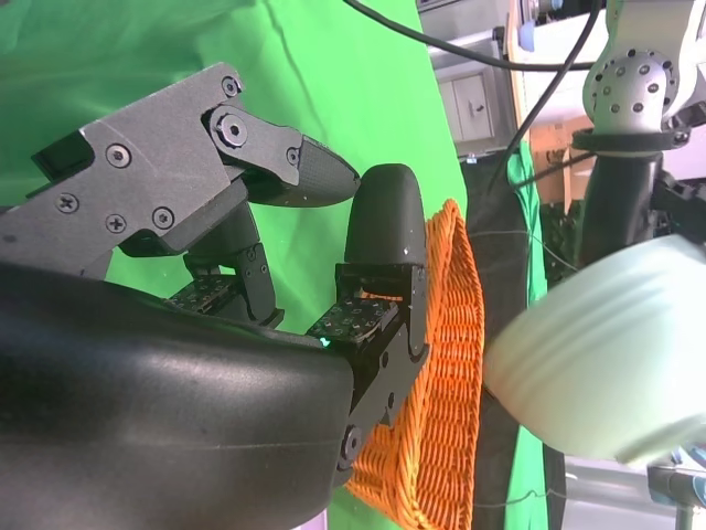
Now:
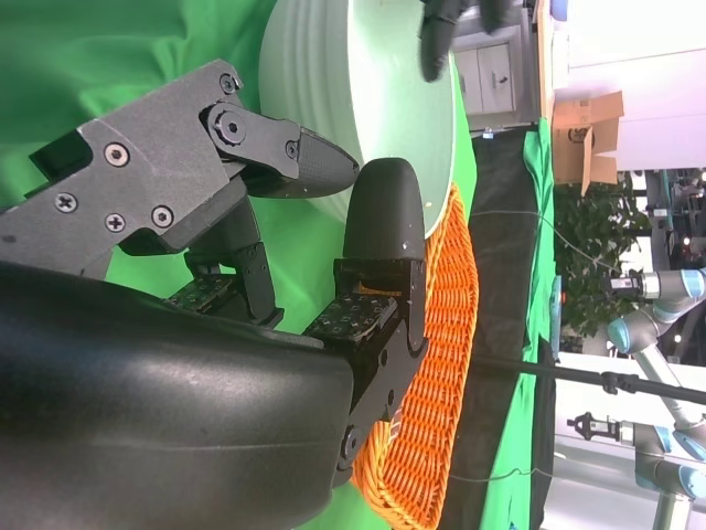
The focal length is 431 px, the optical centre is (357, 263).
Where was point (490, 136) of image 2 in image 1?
[473, 161]
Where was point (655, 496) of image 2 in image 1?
[672, 511]
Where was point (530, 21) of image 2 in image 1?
[500, 52]
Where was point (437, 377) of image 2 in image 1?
[451, 395]
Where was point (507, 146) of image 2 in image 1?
[492, 169]
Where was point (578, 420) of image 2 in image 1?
hidden
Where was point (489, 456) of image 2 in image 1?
[503, 479]
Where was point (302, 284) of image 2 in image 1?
[317, 307]
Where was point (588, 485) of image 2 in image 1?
[603, 505]
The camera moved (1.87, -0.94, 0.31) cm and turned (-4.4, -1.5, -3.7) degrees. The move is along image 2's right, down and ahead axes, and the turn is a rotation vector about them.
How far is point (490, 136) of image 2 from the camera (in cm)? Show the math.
Match in image 1: (473, 161)
Lens distortion: small
With the camera's turn undone = (473, 161) rotated by (4.4, 1.5, 3.7) degrees = (495, 133)
Parallax in x = 495 - 490 = 5 px, too small to triangulate
Depth ≈ 125.0 cm
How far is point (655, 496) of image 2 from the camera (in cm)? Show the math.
Match in image 1: (672, 511)
Lens distortion: small
With the camera's turn undone = (672, 511) rotated by (4.4, 1.5, 3.7) degrees = (661, 492)
Parallax in x = 661 - 655 = 6 px, too small to triangulate
Depth ≈ 126.4 cm
